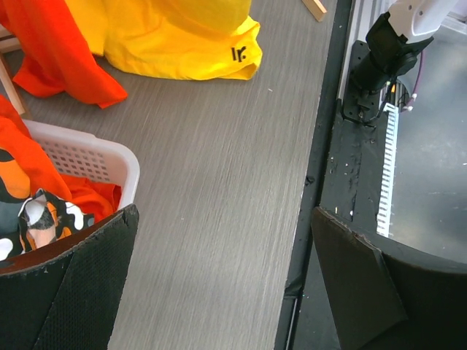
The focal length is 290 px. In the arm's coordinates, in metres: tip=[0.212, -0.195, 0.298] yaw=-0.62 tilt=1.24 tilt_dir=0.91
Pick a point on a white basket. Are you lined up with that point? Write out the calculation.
White basket: pixel (78, 153)
Spot straight below the gripper: (202, 257)
Error right in the picture ≈ -0.160 m
Error up in the picture ≈ 0.113 m
Picture right, in the arm's axes = (cos(yaw), sin(yaw)) = (cos(-0.62), sin(-0.62)) = (0.814, -0.581)
Picture up, in the arm's axes = (-sin(yaw), cos(yaw)) = (0.581, 0.814)
Move = error right × picture right + error up × picture up = -0.160 × (0.814, -0.581) + 0.113 × (0.581, 0.814) = (-0.065, 0.185) m
Goal = tip + move = (0.212, -0.195) + (-0.065, 0.185) = (0.147, -0.010) m
Distance to move = √((-0.065)² + 0.185²) = 0.196 m
Lined up (within 0.02 m)? 0.196 ≥ 0.02, so no
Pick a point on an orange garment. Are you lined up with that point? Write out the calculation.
Orange garment: pixel (67, 56)
Spot straight below the gripper: (202, 257)
Error right in the picture ≈ -0.158 m
Error up in the picture ≈ 0.191 m
Picture right, in the arm's axes = (cos(yaw), sin(yaw)) = (cos(-0.62), sin(-0.62)) = (0.814, -0.581)
Picture up, in the arm's axes = (-sin(yaw), cos(yaw)) = (0.581, 0.814)
Move = error right × picture right + error up × picture up = -0.158 × (0.814, -0.581) + 0.191 × (0.581, 0.814) = (-0.018, 0.247) m
Goal = tip + move = (0.212, -0.195) + (-0.018, 0.247) = (0.194, 0.052) m
Distance to move = √((-0.018)² + 0.247²) = 0.248 m
Lined up (within 0.02 m)? 0.248 ≥ 0.02, so no
